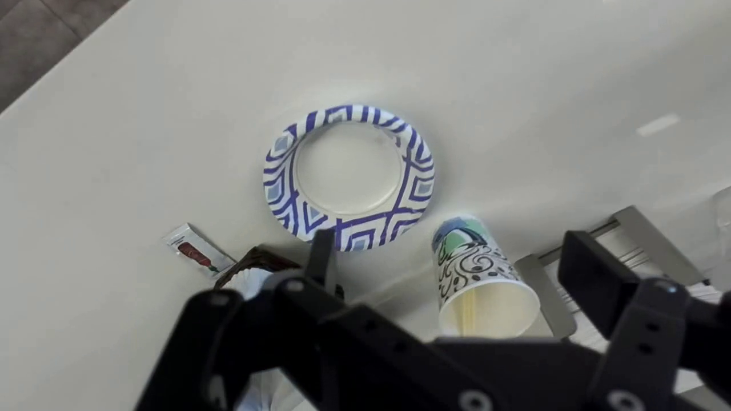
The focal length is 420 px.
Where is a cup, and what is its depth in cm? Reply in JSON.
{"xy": [477, 262], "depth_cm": 36.7}
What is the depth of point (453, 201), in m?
0.430
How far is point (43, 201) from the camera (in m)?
0.398
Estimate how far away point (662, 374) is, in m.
0.076
